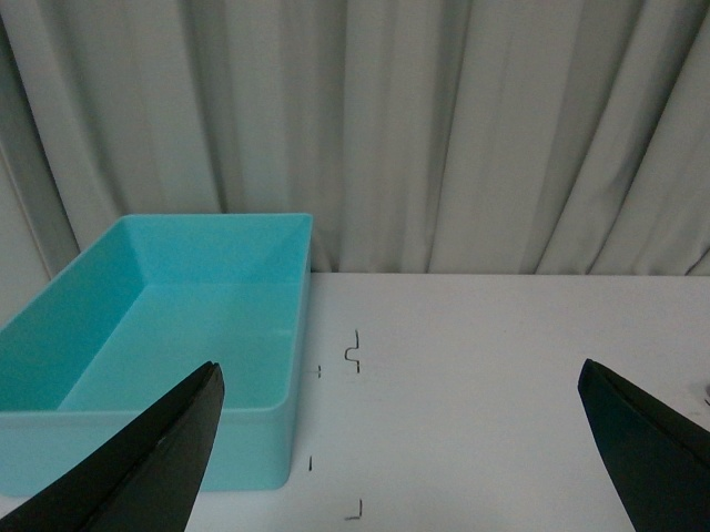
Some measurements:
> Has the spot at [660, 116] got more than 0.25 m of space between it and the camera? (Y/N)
Y.
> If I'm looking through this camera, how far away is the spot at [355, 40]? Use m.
Approximately 0.418 m.
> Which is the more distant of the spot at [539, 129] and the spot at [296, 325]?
The spot at [539, 129] is further.
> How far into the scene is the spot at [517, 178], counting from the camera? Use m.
The camera is 0.497 m from the spot at [517, 178].
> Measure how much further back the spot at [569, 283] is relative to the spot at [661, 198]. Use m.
That's about 0.099 m.
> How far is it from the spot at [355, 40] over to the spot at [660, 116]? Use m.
Looks like 0.340 m.
